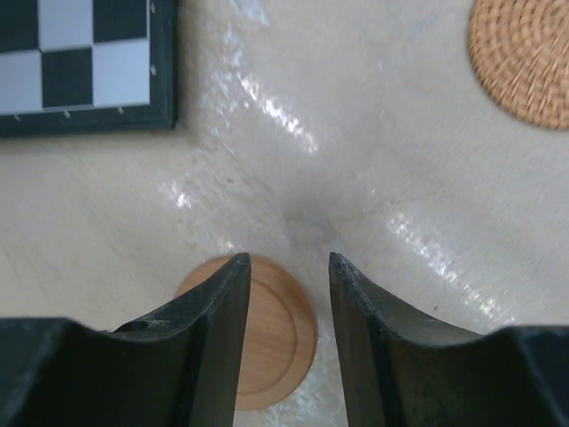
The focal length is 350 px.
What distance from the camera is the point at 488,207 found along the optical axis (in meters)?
0.182

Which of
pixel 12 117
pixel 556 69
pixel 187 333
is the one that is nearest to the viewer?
pixel 187 333

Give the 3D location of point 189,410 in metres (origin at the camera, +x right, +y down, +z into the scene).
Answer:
(-0.020, 0.038, 0.070)

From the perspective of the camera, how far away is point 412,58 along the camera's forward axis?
18.8 cm

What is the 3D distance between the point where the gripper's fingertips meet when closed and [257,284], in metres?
0.062

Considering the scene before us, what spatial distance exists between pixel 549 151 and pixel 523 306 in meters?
0.081

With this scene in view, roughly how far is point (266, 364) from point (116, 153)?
160 millimetres

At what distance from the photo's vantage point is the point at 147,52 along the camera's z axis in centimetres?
19.4

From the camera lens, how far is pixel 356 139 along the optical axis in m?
0.194

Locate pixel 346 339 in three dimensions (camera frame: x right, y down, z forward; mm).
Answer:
(17, 37, 106)

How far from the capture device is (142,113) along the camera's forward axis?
0.195 metres

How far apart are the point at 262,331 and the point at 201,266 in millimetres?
53

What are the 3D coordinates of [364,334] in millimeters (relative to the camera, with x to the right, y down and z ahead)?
(17, 26, 79)

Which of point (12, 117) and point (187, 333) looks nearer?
point (187, 333)

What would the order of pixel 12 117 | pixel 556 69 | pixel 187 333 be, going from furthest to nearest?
pixel 12 117, pixel 556 69, pixel 187 333

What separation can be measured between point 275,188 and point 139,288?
10.8 centimetres

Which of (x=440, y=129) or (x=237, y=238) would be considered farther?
(x=237, y=238)

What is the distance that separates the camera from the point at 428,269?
0.188m

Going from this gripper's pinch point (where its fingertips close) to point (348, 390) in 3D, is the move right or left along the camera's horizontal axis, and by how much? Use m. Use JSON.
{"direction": "right", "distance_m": 0.018}

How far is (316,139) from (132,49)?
11.6cm

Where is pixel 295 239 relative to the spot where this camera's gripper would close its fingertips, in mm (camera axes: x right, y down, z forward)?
(4, -6, 52)

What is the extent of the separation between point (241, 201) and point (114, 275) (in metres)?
0.097

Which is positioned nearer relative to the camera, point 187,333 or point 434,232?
point 187,333

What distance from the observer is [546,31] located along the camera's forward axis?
0.172m

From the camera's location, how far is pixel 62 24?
20.3 centimetres

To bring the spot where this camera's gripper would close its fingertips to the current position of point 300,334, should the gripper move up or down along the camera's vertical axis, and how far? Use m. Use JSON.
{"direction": "down", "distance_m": 0.048}

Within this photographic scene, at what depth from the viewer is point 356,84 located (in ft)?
0.636
